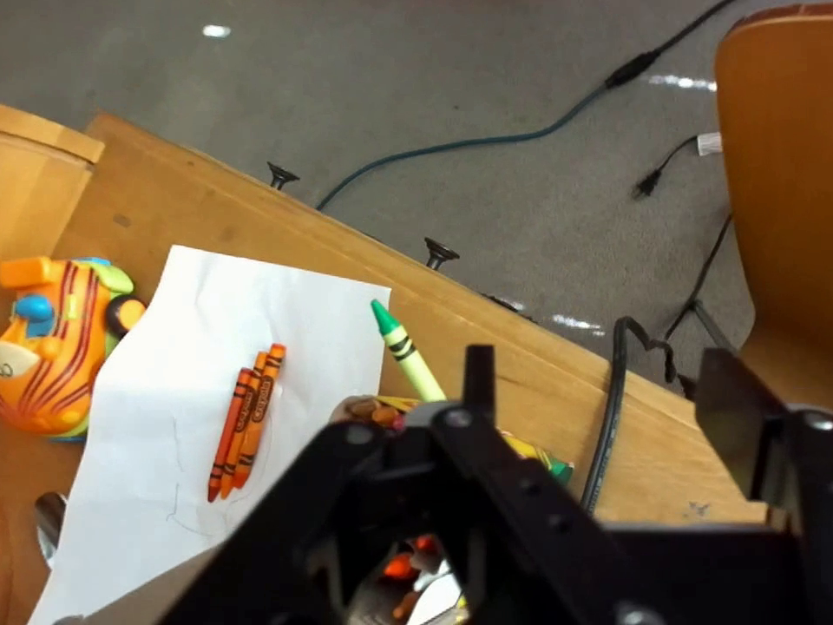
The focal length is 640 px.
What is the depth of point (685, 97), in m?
1.10
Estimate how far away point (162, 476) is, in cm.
40.7
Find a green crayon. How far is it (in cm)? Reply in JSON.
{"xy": [411, 356], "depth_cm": 22.8}
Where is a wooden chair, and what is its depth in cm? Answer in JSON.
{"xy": [821, 217], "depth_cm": 38.3}
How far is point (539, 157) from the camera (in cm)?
119.5
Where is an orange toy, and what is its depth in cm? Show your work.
Pixel: (54, 356)
Edges: (31, 433), (80, 259)
Size in the image = √((80 - 31)² + (433 - 259)²) = 181 px
Actual size ≈ 11.6 cm
Distance from the camera = focal length × actual size / size in the image = 640 × 11.6 / 181 = 41.0 cm
